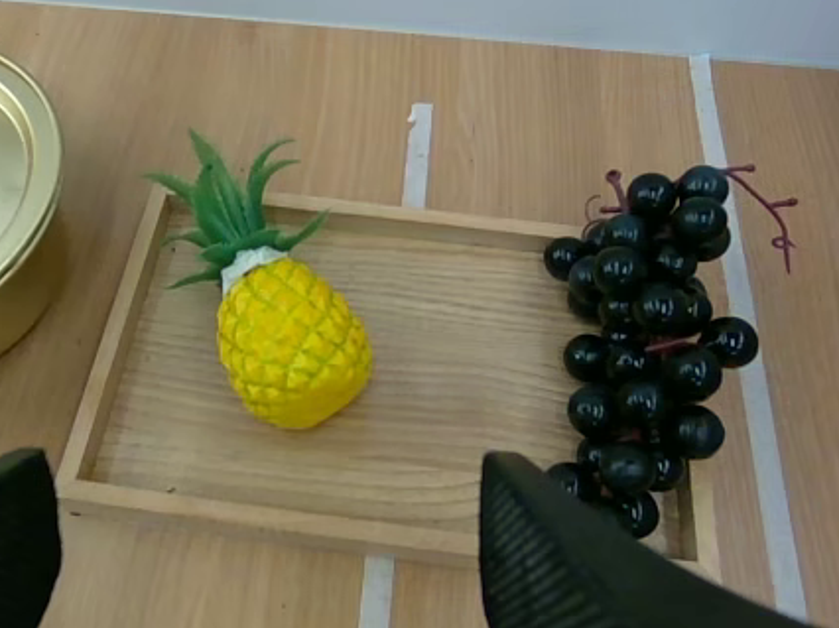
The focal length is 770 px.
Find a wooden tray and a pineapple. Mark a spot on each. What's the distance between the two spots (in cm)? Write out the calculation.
Wooden tray: pixel (463, 314), depth ≈ 36.2 cm
Pineapple: pixel (294, 349), depth ≈ 29.1 cm
Gap across the image ≈ 7.5 cm
Depth gap = 36.2 - 29.1 = 7.1 cm
Distance = √(gap across the image² + depth gap²) = √(7.5² + 7.1²) = 10.3 cm
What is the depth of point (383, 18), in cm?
46.6
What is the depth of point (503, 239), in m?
0.374
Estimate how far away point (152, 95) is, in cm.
44.5
